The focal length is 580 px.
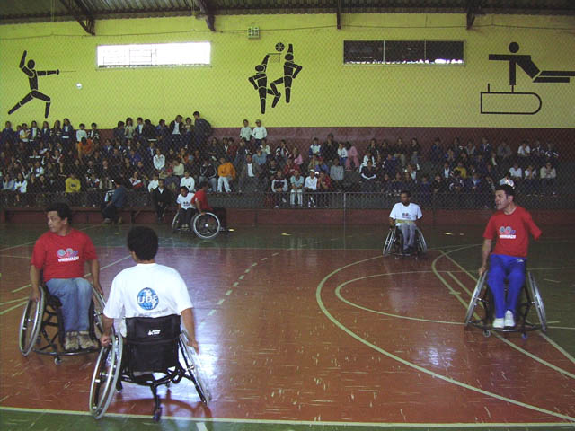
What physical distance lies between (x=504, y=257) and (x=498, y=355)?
1030mm

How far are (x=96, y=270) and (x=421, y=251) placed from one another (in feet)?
21.7

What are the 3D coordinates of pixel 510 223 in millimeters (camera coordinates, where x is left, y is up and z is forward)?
(-2174, -74, 5648)

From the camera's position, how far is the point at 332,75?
707 inches

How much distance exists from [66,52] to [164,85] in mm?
3495

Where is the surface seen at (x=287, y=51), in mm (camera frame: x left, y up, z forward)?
(14, 5119, 18109)

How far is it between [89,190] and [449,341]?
508 inches

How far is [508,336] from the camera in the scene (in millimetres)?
5523

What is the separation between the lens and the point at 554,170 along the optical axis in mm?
15852

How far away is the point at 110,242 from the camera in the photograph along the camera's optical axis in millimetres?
11859

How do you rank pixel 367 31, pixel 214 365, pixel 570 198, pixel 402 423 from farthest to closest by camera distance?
pixel 367 31 → pixel 570 198 → pixel 214 365 → pixel 402 423

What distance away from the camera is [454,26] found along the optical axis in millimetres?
17750

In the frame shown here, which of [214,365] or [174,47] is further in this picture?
[174,47]

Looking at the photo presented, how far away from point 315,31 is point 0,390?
1575cm

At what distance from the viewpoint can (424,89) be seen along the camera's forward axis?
17828 mm

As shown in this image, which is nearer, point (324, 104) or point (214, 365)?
point (214, 365)

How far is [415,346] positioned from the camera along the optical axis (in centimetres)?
523

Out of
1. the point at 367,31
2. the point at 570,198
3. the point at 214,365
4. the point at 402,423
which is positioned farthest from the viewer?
the point at 367,31

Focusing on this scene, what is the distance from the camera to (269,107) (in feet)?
59.7

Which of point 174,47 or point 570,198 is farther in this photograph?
point 174,47

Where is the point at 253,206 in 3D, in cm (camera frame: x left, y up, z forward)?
(91, 25, 1559)

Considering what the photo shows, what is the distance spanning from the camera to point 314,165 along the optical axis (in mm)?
15961

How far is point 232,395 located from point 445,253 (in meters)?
7.19
